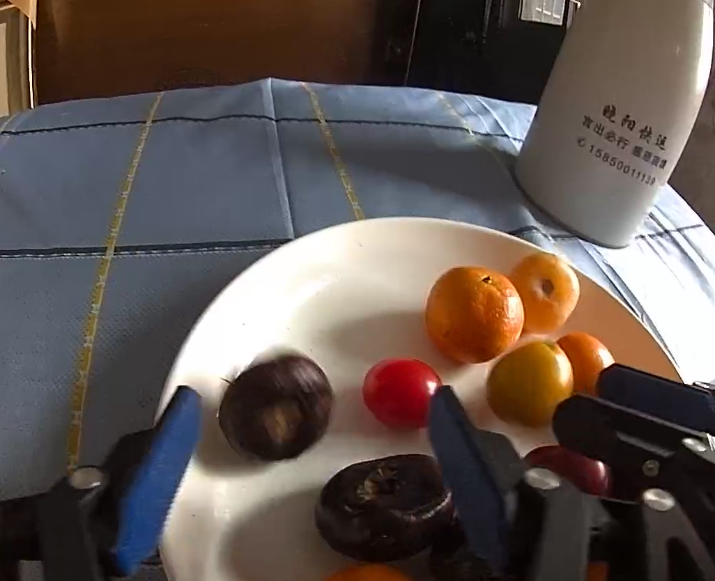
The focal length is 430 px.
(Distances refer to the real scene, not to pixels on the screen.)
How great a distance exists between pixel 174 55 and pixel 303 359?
0.905 meters

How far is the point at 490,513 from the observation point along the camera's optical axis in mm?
71

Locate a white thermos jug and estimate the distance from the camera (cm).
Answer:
(626, 106), 25.3 cm

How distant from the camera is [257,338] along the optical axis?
0.556 feet

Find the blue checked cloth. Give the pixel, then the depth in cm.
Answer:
(41, 219), 22.0 cm

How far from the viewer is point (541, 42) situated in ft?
3.107

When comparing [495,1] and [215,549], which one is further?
[495,1]

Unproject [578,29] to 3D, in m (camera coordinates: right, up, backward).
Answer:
(0.182, 0.204, -0.261)

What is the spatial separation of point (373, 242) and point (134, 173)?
0.185 metres

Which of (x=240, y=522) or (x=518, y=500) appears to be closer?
(x=518, y=500)

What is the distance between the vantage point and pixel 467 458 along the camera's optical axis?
0.087m

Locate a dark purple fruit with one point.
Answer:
[276, 406]

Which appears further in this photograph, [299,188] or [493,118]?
[493,118]

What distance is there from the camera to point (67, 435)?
0.460 ft

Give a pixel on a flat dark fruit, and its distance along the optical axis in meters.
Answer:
(385, 505), 0.114 meters

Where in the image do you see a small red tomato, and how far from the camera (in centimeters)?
(401, 392), 15.6 centimeters

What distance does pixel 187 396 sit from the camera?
10.5 cm

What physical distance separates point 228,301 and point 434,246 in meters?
0.119

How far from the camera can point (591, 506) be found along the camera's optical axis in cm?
6.9

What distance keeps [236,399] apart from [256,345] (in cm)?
3.2

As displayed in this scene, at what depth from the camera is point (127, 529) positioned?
0.198ft

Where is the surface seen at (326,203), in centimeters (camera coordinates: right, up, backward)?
(-2.0, 5.9, -28.5)

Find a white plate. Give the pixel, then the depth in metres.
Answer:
[292, 274], 0.188 metres
